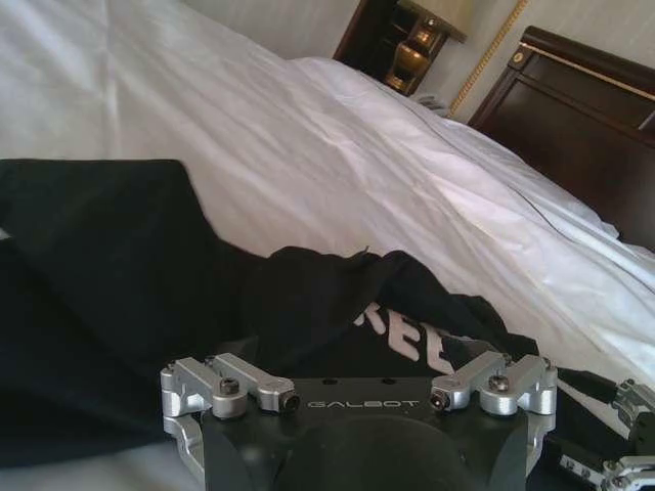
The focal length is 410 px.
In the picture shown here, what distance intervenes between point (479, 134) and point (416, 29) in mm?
916

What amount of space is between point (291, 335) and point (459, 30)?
2.329m

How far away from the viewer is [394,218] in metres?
0.598

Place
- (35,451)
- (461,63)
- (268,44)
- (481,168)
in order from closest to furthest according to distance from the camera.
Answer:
1. (35,451)
2. (481,168)
3. (461,63)
4. (268,44)

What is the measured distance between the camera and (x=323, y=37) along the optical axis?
3269 mm

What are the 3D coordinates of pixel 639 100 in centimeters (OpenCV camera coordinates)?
(117.6, -57.2, 151.9)

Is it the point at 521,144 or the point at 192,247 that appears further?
the point at 521,144

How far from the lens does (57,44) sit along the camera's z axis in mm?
466

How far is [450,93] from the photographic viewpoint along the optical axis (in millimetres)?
2315

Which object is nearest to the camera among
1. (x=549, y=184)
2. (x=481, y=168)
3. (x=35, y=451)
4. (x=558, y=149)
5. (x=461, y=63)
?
(x=35, y=451)

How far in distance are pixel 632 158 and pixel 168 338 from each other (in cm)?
184.0

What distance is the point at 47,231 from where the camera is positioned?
0.688ft

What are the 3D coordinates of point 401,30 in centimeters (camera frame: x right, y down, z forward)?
(58.3, -178.2, 322.9)

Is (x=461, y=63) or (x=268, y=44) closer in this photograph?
(x=461, y=63)

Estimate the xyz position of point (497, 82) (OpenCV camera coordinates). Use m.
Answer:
(0.845, -0.848, 2.010)

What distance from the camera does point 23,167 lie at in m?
0.254

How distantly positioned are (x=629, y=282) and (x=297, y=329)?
668 mm

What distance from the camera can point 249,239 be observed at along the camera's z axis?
36.1 cm

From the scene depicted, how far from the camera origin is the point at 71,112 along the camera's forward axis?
14.39 inches

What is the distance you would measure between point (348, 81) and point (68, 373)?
1262mm

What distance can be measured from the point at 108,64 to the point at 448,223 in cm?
54.6

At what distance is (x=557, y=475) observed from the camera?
30.2 centimetres
